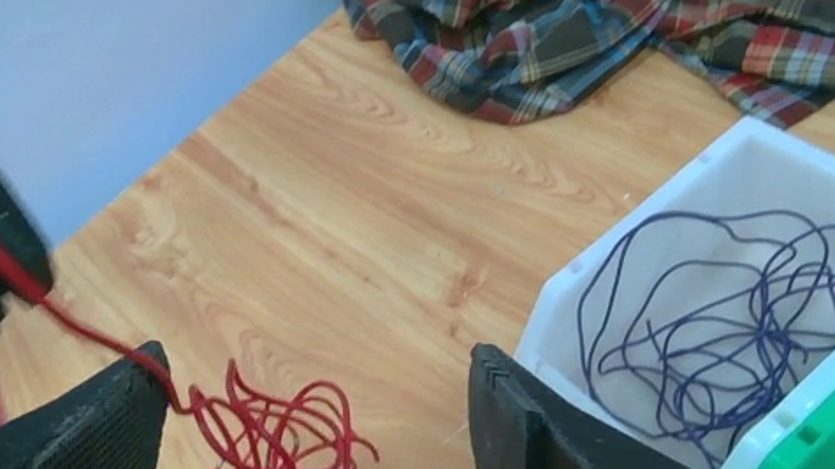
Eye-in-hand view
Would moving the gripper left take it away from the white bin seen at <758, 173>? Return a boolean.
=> true
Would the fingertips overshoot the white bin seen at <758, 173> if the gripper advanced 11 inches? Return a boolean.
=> true
